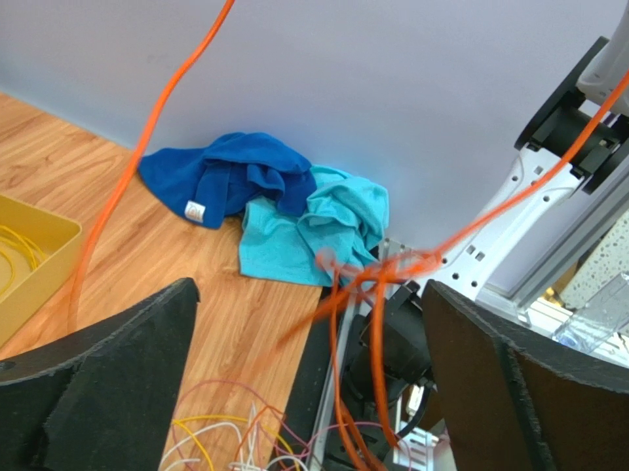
Which sits closer to the camera, pixel (145, 331) or pixel (69, 383), in this frame? Format: JSON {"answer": "pixel (69, 383)"}
From the camera, how far is pixel (414, 354)? (Unit: centimetres) Format: JSON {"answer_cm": 38.0}
I'd like the distance from the camera to pixel (103, 150). (Unit: centimetres) Format: JSON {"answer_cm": 65.2}
the depth at pixel (505, 123)? (Unit: centimetres) Format: JSON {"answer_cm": 59.4}
Please report the distance between the lens and pixel (439, 180). (Unit: centimetres) Format: JSON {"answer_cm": 65.9}
